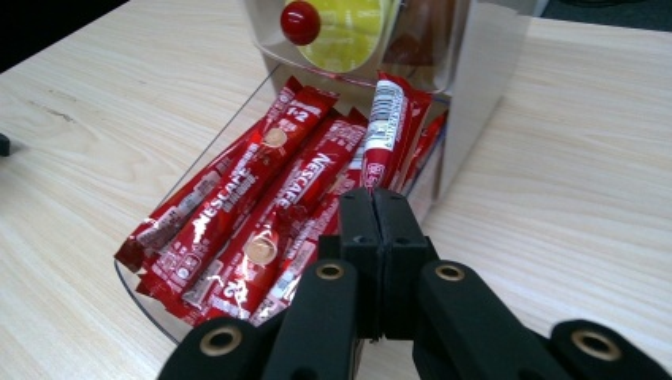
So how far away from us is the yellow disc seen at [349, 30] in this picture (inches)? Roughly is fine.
6 in.
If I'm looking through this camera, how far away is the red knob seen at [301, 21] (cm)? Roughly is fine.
Around 14 cm.
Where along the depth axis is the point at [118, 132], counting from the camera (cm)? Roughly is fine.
I'd say 35 cm.
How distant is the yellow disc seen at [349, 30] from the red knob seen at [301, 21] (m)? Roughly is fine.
The distance is about 0.03 m.
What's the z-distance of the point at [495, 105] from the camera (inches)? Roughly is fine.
It's 10 in away.
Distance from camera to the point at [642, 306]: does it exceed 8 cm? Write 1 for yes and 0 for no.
1
